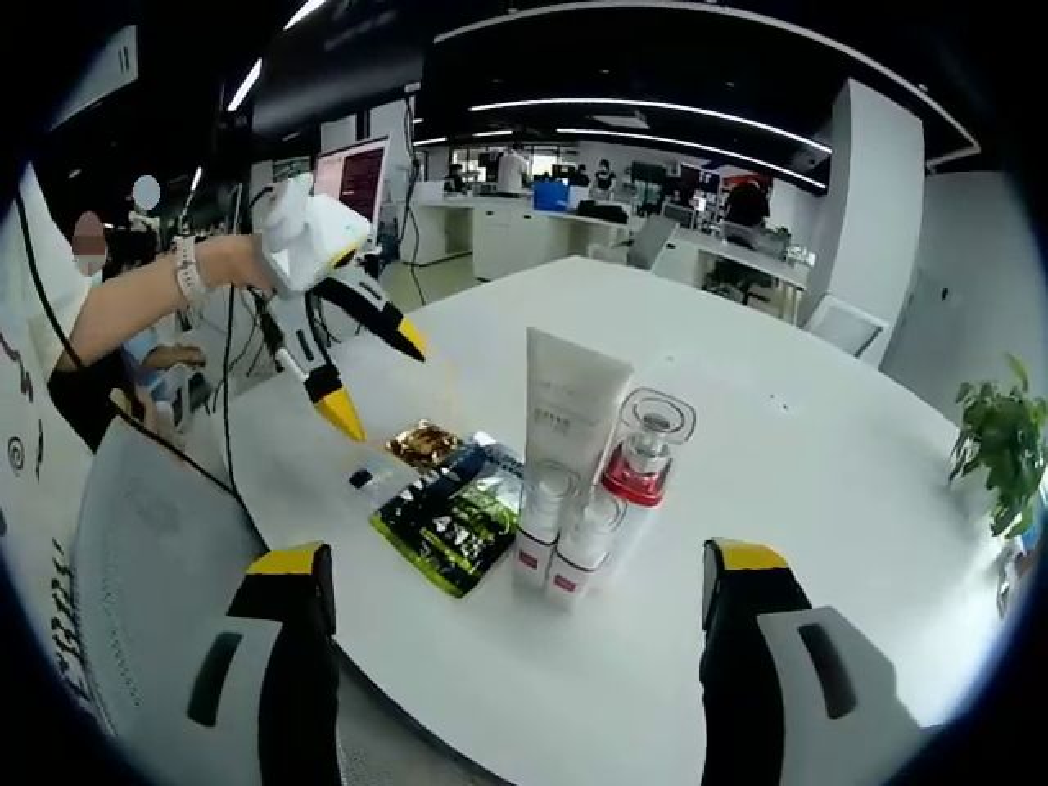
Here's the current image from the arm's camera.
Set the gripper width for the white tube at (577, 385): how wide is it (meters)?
Around 0.051 meters across.

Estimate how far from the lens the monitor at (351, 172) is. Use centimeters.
The camera is 56.9 centimeters from the monitor at (351, 172).

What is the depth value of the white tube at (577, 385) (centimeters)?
17.5 centimeters from the camera.

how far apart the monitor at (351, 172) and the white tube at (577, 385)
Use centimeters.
It comes to 72.8 centimeters.

